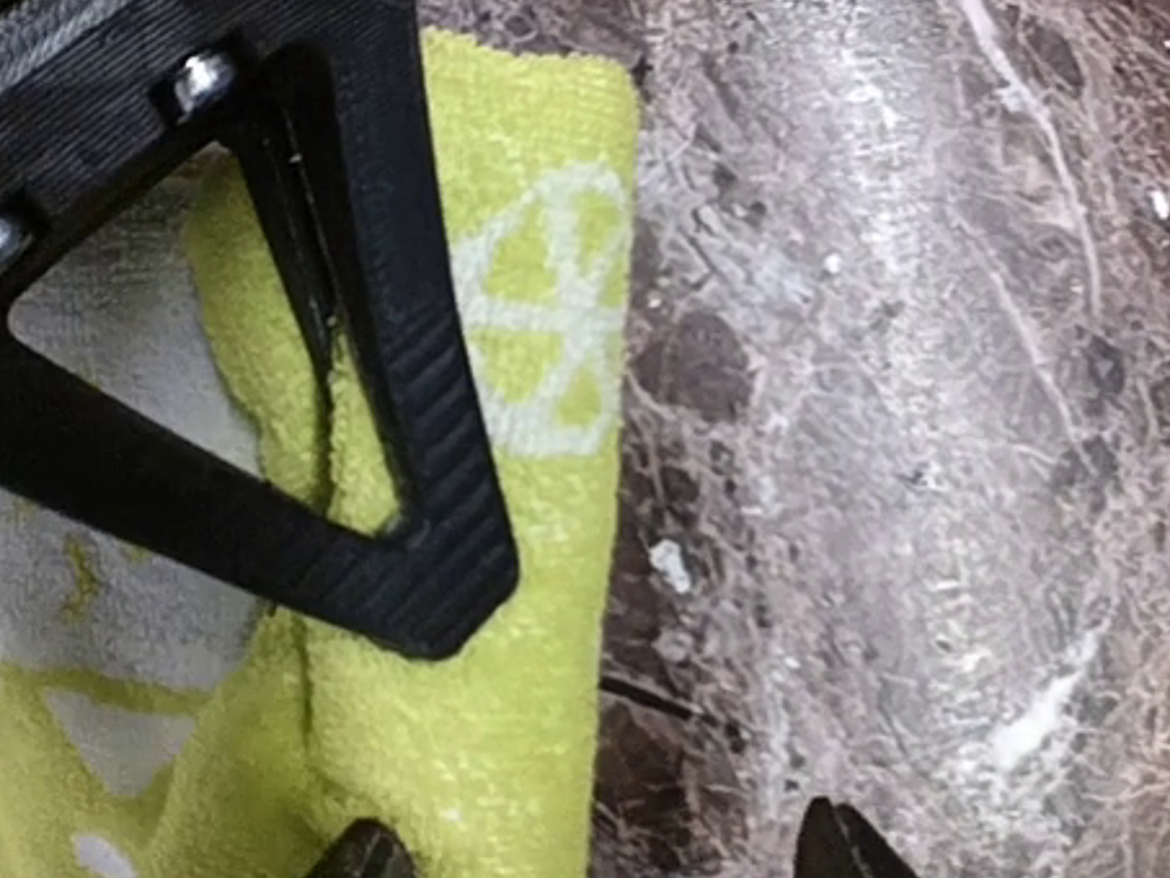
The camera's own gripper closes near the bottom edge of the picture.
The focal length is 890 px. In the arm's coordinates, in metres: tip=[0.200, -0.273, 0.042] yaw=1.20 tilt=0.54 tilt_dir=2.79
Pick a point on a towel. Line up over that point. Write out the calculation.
Towel: pixel (65, 737)
Going straight down, the gripper lands at: (606, 843)
Gap right in the picture ≈ -0.078 m
Gap up in the picture ≈ 0.006 m
Picture right, in the arm's axes = (cos(yaw), sin(yaw)) = (cos(1.20), sin(1.20)) = (0.362, 0.932)
Picture up, in the arm's axes = (-sin(yaw), cos(yaw)) = (-0.932, 0.362)
Move = gap right · picture right + gap up · picture up = -0.078 · (0.362, 0.932) + 0.006 · (-0.932, 0.362) = (-0.034, -0.071) m
Goal = tip + move = (0.200, -0.273) + (-0.034, -0.071) = (0.166, -0.344) m
Length of the move = √((-0.034)² + (-0.071)²) = 0.079 m
Already lined up (within 0.02 m)? 0.079 ≥ 0.02, so no
